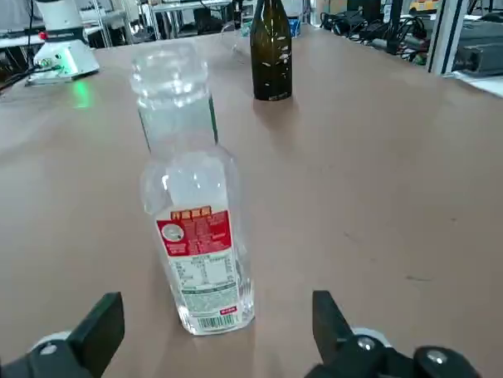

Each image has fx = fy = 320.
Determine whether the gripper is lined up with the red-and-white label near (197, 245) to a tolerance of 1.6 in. Yes
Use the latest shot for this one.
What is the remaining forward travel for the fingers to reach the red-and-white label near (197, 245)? Roughly 1.6 in
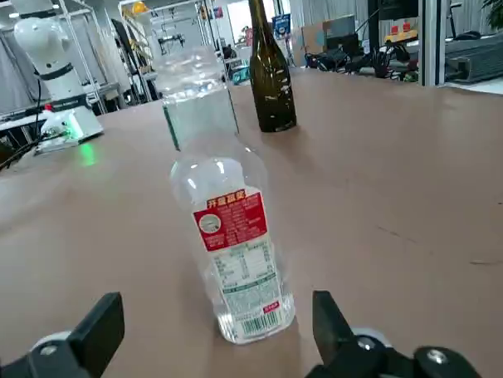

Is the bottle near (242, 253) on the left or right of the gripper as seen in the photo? Right
